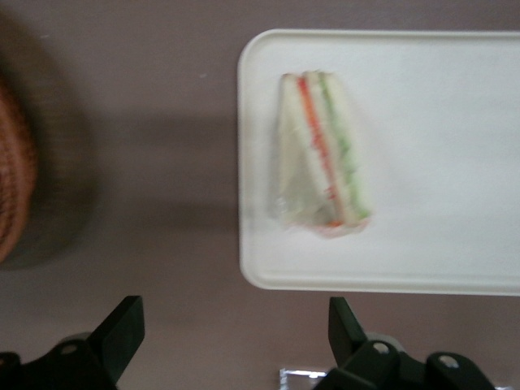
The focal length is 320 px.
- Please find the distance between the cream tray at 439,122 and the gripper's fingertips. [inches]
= 10.3
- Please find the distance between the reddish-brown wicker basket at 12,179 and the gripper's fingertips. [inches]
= 9.9
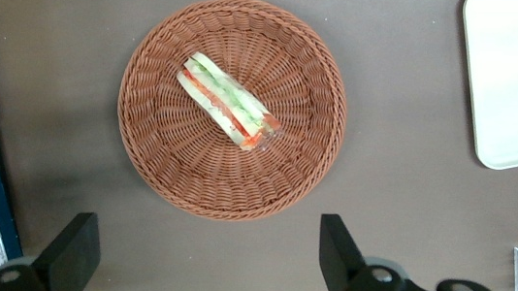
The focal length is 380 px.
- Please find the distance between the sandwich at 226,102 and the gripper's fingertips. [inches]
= 11.8
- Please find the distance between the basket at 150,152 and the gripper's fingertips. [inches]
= 14.7
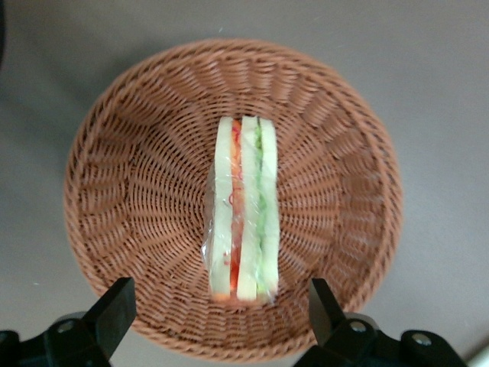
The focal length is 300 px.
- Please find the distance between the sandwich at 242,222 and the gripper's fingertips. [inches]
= 2.9
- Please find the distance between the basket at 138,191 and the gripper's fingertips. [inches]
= 6.7
